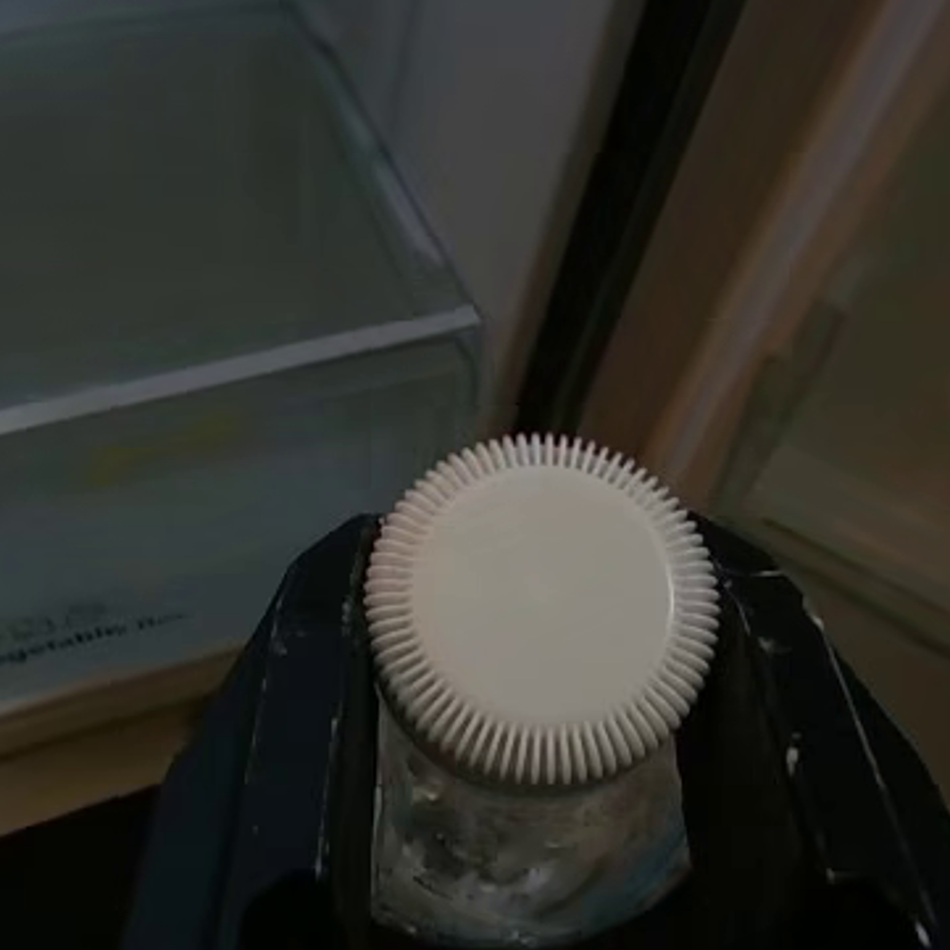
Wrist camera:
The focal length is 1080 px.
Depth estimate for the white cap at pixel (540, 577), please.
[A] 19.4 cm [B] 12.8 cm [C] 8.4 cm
[C] 8.4 cm
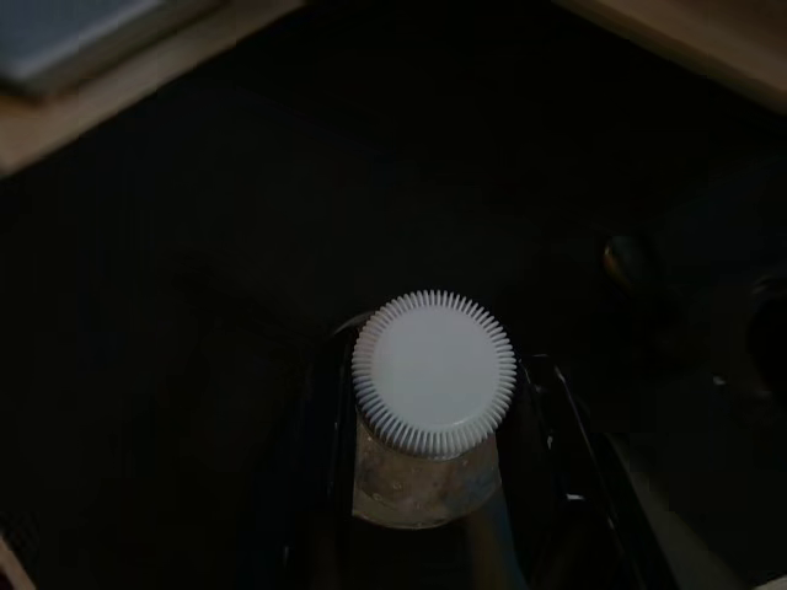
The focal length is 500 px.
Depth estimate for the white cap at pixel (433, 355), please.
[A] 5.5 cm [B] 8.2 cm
[B] 8.2 cm
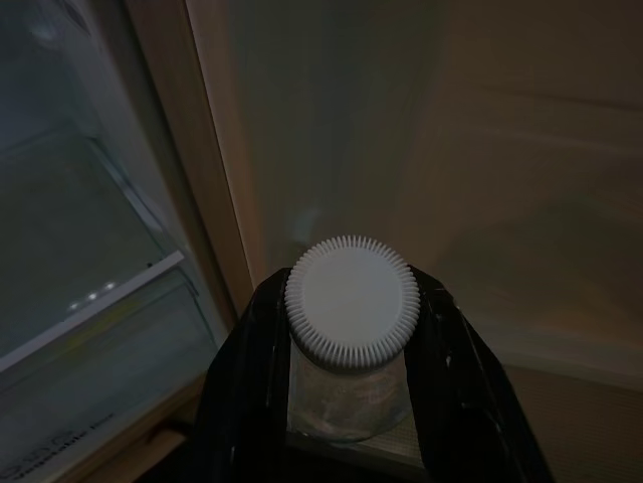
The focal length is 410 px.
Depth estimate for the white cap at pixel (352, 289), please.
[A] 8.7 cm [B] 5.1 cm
[A] 8.7 cm
